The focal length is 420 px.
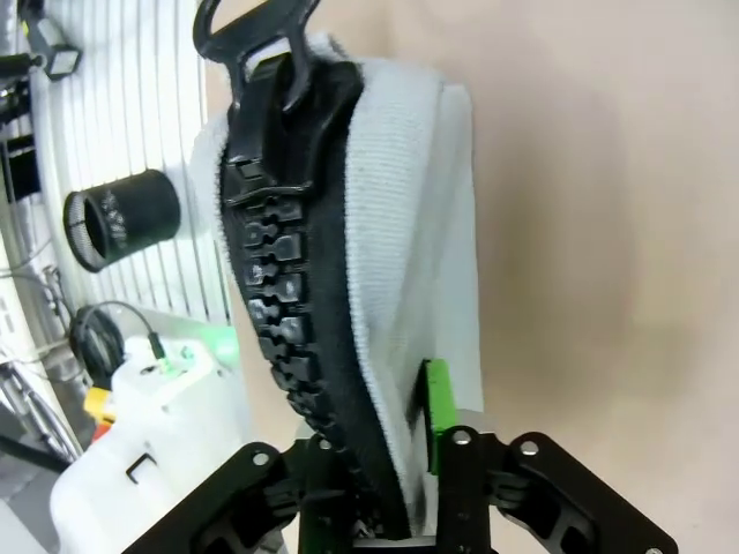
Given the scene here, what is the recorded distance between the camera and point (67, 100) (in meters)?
0.405

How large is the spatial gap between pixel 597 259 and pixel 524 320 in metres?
0.039

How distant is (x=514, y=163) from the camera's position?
0.143 metres

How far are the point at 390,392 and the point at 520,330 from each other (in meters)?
0.096

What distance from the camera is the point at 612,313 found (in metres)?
0.149

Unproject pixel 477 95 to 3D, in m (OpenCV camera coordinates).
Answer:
(0.039, -0.069, 0.138)

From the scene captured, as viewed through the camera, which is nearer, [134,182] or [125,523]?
[125,523]

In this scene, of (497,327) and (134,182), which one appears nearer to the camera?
(497,327)

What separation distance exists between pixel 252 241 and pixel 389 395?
0.142 ft

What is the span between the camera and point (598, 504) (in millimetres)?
76

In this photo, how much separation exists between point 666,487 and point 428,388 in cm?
16.5

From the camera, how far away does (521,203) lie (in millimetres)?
148

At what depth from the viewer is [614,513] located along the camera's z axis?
0.072 m

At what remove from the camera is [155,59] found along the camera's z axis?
0.338m

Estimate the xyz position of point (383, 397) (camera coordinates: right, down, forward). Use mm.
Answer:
(3, 24, 86)

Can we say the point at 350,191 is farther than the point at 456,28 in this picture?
No

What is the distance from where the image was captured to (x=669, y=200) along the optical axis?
125mm

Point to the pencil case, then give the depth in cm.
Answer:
(405, 207), 8.1 cm
